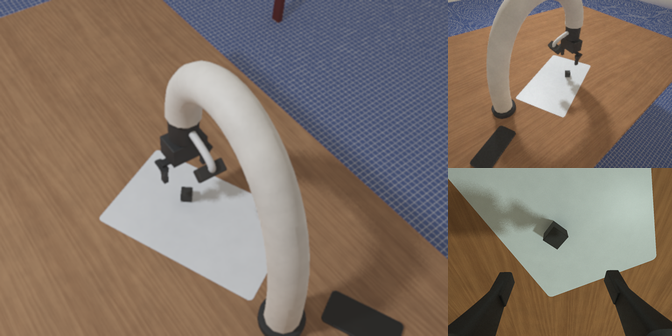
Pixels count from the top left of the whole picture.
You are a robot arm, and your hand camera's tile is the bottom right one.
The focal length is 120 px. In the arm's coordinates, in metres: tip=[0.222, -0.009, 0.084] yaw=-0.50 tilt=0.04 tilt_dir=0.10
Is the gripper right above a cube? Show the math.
Cube: at (555, 235)
Spot straight below the gripper: (556, 240)
Error right in the picture ≈ -0.001 m
Error up in the picture ≈ 0.008 m
Picture right, in the arm's axes = (cos(yaw), sin(yaw)) = (cos(-0.50), sin(-0.50)) = (0.878, -0.479)
Picture up, in the arm's axes = (-sin(yaw), cos(yaw)) = (0.479, 0.878)
Move = error right × picture right + error up × picture up = -0.001 × (0.878, -0.479) + 0.008 × (0.479, 0.878) = (0.003, 0.008) m
Target = tip + move = (0.222, -0.009) + (0.003, 0.008) = (0.225, -0.001) m
Distance to move = √(0.003² + 0.008²) = 0.009 m
Lined up (within 0.02 m)? 0.009 < 0.02, so yes
